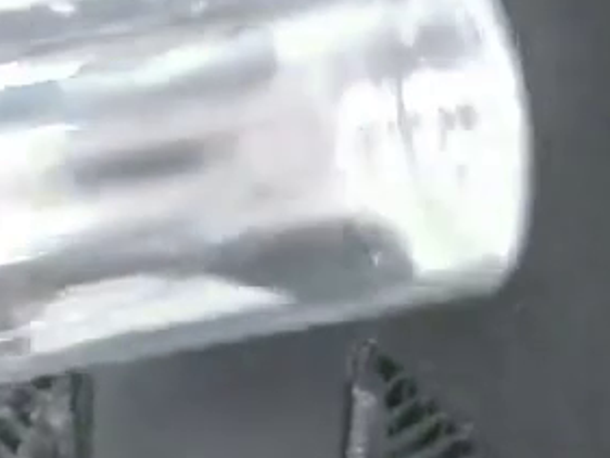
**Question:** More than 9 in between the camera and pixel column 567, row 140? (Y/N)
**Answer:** N

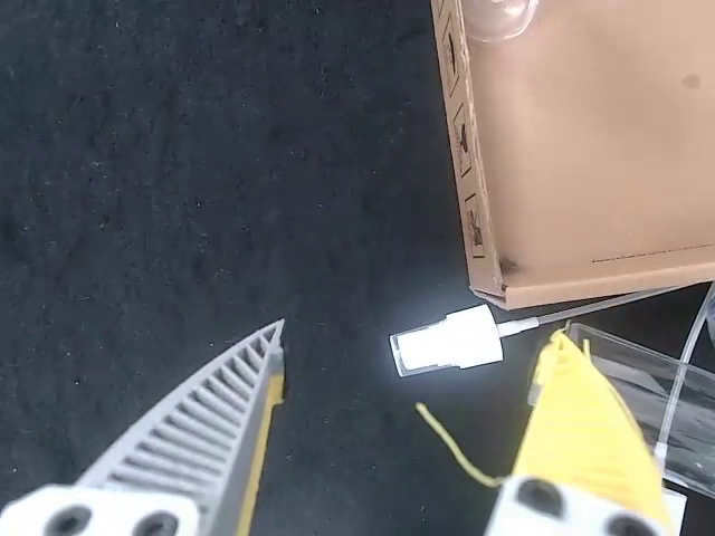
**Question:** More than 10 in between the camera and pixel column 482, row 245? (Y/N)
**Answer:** N

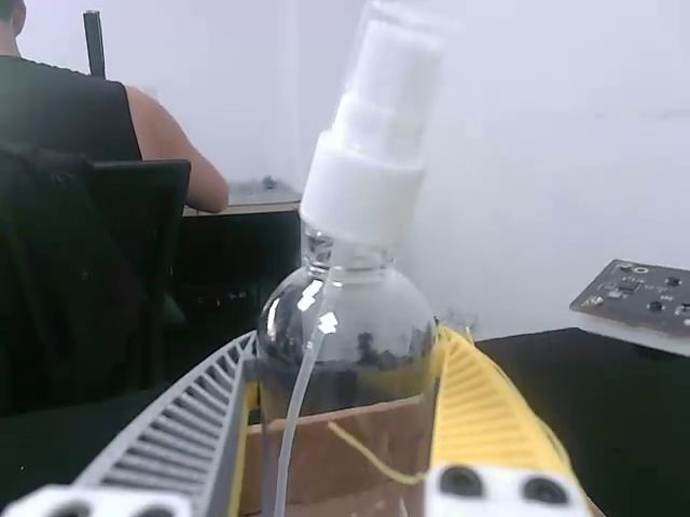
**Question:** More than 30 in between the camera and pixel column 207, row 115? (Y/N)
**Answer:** Y

